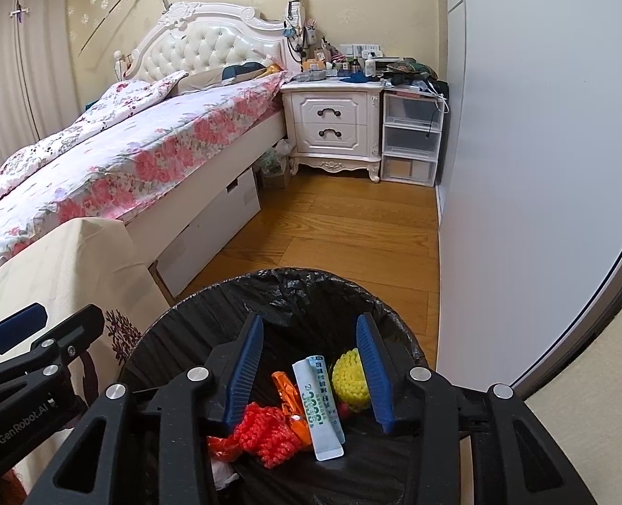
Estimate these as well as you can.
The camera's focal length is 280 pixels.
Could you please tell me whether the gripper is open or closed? It is open.
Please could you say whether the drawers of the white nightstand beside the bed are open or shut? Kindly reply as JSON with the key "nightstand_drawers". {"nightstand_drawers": "shut"}
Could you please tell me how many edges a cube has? A cube has 12 edges.
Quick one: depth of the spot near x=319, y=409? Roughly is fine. 0.21 m
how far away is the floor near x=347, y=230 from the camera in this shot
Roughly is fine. 1.23 m
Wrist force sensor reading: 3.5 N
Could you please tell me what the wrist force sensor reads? 3.5 N
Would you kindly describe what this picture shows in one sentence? A gripper with blue-padded fingers is held over a black-lined bin containing a few colourful items, in a bedroom with a floral-covered bed, a white nightstand and a wooden floor.
